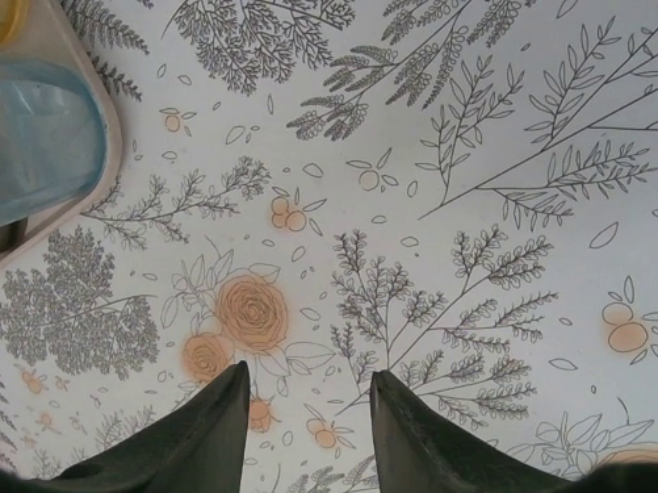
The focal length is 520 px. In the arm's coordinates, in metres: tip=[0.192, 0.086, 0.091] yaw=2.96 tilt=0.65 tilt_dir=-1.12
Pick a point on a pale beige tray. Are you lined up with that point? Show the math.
Pale beige tray: pixel (47, 38)
Where the gripper would land if lowered straight down: (389, 297)
Error right in the picture: about -0.158 m
Error up in the picture: about 0.104 m
Picture right, in the arm's axes = (cos(yaw), sin(yaw)) = (cos(2.96), sin(2.96)) = (-0.984, 0.181)
Picture up, in the arm's axes = (-sin(yaw), cos(yaw)) = (-0.181, -0.984)
Move = error right * picture right + error up * picture up = -0.158 * (-0.984, 0.181) + 0.104 * (-0.181, -0.984) = (0.137, -0.131) m
New position = tip + move = (0.192, 0.086) + (0.137, -0.131) = (0.329, -0.045) m
Distance to move = sqrt(0.137^2 + (-0.131)^2) = 0.190 m
Lined up (within 0.02 m)? 0.190 >= 0.02, so no
